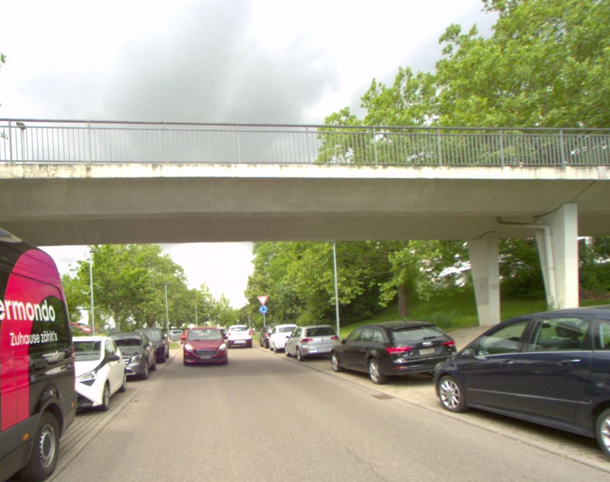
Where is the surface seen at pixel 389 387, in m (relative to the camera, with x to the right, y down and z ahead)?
(1.98, 3.53, 10.18)

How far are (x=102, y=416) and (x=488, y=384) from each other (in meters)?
6.28

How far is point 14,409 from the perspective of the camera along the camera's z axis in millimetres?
2839

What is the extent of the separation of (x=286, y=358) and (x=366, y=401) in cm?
1064

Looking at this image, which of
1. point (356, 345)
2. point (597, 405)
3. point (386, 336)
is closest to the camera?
point (597, 405)

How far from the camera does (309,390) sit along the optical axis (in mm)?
10095

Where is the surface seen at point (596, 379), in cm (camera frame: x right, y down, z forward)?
(289, 147, 487)

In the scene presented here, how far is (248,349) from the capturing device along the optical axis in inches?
1028

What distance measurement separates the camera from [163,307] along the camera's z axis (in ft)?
202

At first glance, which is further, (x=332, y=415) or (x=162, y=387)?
(x=162, y=387)

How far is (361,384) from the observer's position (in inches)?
429

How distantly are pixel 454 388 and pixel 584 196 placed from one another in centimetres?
1115

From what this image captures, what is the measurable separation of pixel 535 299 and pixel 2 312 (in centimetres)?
3432

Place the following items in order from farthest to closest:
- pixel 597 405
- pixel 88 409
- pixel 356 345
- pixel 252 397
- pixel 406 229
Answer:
pixel 406 229 → pixel 356 345 → pixel 252 397 → pixel 88 409 → pixel 597 405

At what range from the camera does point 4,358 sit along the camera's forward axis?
2.85 meters

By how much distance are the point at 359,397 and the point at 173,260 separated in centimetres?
7115

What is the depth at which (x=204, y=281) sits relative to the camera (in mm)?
68160

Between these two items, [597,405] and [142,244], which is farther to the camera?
[142,244]

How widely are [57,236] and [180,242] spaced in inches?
167

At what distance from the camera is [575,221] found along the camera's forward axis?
757 inches

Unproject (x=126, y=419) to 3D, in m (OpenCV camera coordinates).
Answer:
(-3.30, 3.25, 6.69)

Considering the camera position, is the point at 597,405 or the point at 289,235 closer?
the point at 597,405

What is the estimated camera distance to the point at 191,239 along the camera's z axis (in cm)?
1442
